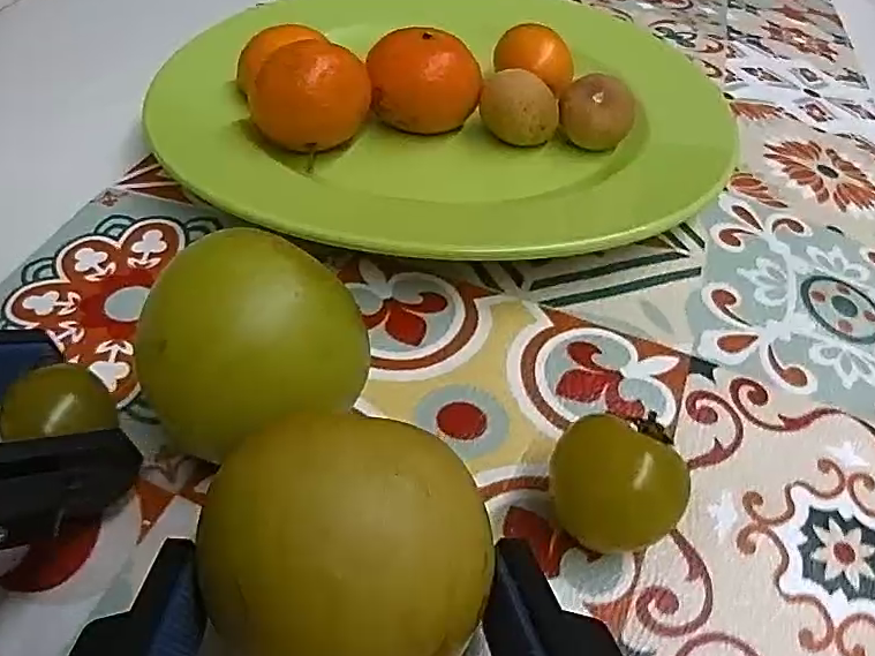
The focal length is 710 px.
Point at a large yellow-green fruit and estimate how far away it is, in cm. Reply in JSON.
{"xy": [344, 540], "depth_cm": 9.6}
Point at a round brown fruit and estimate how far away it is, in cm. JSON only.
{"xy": [600, 108], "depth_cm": 21.7}
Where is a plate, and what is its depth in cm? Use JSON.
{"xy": [376, 202], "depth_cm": 20.0}
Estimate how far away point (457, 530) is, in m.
0.102
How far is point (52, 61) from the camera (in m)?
0.332
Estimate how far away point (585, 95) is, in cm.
21.9
